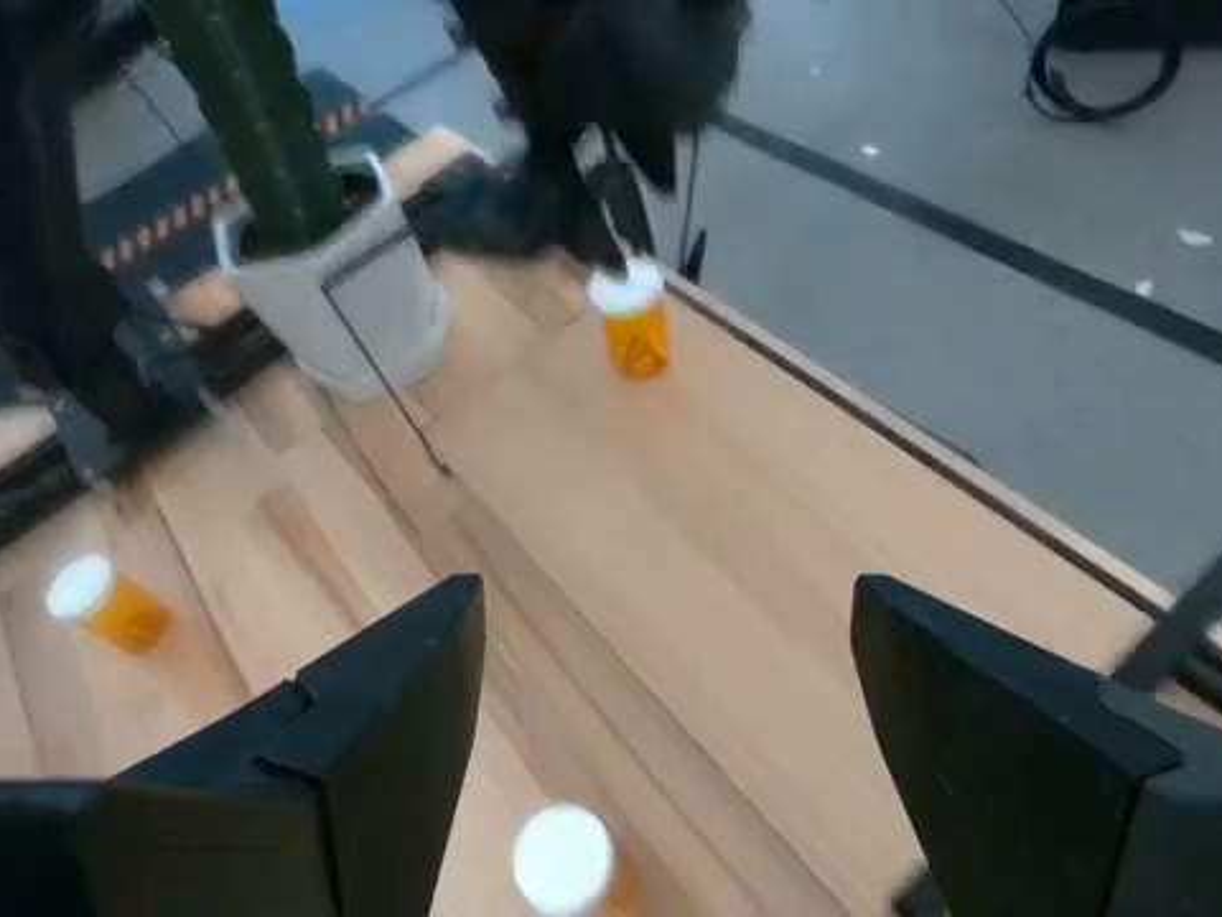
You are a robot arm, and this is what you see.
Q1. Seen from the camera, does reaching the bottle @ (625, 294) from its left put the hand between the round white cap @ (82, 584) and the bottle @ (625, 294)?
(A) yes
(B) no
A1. (A) yes

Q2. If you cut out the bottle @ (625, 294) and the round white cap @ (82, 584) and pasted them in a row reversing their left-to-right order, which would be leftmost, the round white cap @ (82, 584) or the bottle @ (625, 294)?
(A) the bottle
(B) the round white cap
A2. (A) the bottle

